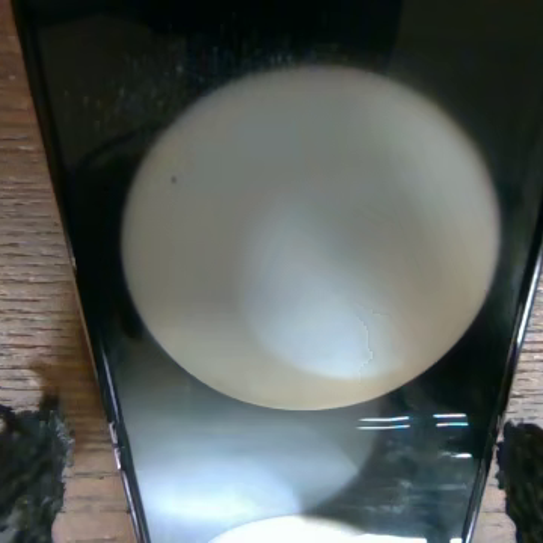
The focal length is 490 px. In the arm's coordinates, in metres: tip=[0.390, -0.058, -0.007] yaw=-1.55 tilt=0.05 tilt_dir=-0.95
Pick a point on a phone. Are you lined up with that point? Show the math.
Phone: pixel (371, 466)
Spot straight below the gripper: (288, 443)
Error right in the picture ≈ 0.017 m
Error up in the picture ≈ -0.006 m
Picture right, in the arm's axes = (cos(yaw), sin(yaw)) = (cos(-1.55), sin(-1.55)) = (0.021, -1.000)
Picture up, in the arm's axes = (-sin(yaw), cos(yaw)) = (1.000, 0.021)
Move = error right × picture right + error up × picture up = 0.017 × (0.021, -1.000) + (-0.006) × (1.000, 0.021) = (-0.006, -0.017) m
New position = tip + move = (0.390, -0.058) + (-0.006, -0.017) = (0.384, -0.075) m
Distance to move = √((-0.006)² + (-0.017)²) = 0.018 m
Lined up (within 0.02 m)? 0.018 < 0.02, so yes
